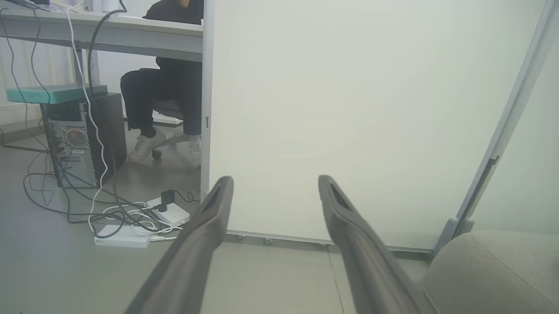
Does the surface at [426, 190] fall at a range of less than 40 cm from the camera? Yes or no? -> No.
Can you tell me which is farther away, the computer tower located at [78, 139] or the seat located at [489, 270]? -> The computer tower.
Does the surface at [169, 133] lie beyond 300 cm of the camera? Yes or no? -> No.
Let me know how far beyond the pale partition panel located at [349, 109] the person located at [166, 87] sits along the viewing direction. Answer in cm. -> Approx. 63.4 cm.
